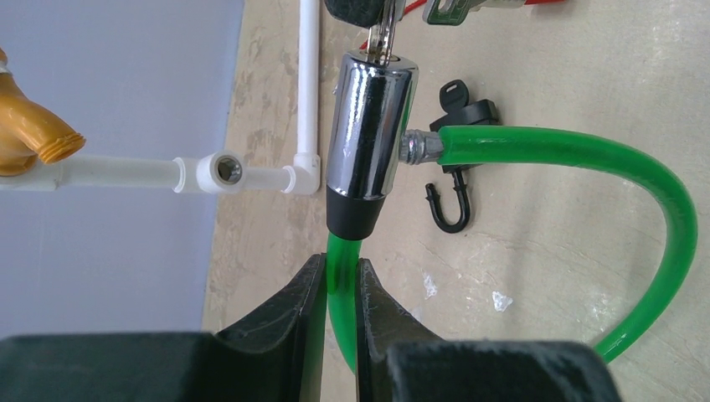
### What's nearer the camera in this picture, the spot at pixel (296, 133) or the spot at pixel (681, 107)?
The spot at pixel (681, 107).

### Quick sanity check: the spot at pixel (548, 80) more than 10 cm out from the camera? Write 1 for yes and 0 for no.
1

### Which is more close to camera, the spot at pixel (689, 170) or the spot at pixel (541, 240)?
The spot at pixel (689, 170).

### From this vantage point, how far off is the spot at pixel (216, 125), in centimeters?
Around 65.6 cm.

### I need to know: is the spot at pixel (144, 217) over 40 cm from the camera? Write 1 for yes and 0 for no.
1

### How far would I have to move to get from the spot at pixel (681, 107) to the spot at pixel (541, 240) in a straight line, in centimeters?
Around 12.3 cm.

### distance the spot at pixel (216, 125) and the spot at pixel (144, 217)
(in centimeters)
Around 20.3 cm.

